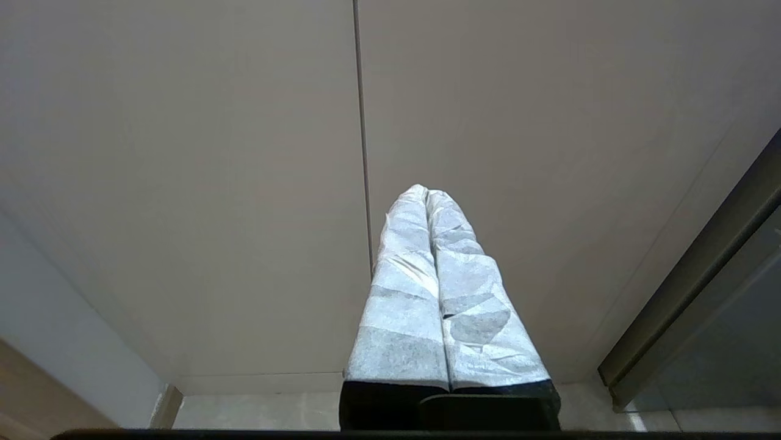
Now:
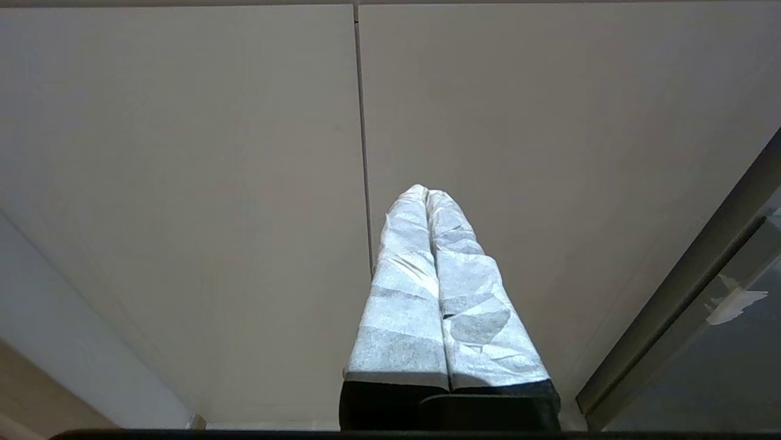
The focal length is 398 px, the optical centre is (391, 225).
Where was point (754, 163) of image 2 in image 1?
out of view
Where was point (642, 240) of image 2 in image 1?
[699, 147]
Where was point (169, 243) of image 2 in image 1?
[127, 139]
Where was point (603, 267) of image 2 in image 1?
[648, 186]
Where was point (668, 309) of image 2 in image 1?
[720, 246]
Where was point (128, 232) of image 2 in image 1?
[74, 121]
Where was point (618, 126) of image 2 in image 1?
out of view
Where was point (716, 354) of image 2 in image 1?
out of view
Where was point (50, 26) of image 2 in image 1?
out of view
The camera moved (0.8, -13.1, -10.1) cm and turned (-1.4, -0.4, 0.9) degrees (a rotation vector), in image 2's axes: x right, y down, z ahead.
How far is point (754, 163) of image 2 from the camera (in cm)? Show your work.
In image 1: out of view, so can't triangulate
Depth ≈ 47.9 cm
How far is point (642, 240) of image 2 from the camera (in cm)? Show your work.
In image 1: (699, 147)
Lens distortion: small
Corrected for the turn = (699, 147) rotated by (1.4, 0.4, -0.9) degrees = (704, 131)
Parallax in y = 131 − 240 = -109 px
Pixels from centre = 131 − 225 = -94 px
Depth = (focal length × move down − pixels from centre × move ahead) ÷ parallax = (398 × (-13.1) − (-94) × (-10.1)) ÷ (-109) = (-5213.8 − 949.4) ÷ (-109) = -6163.2 ÷ (-109) = 56.5 cm
